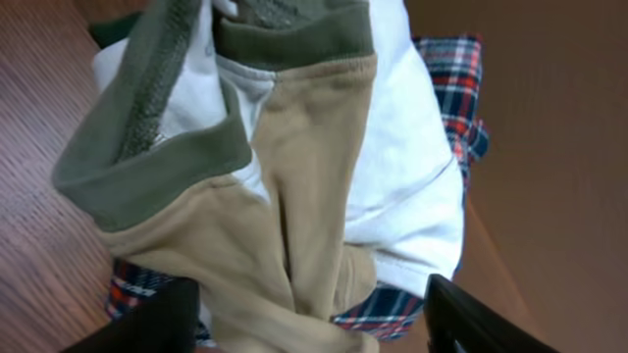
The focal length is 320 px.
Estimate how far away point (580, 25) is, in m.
0.250
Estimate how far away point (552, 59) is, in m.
0.272
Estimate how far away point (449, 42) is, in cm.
23.5
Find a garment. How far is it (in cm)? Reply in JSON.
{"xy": [186, 221], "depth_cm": 9.8}
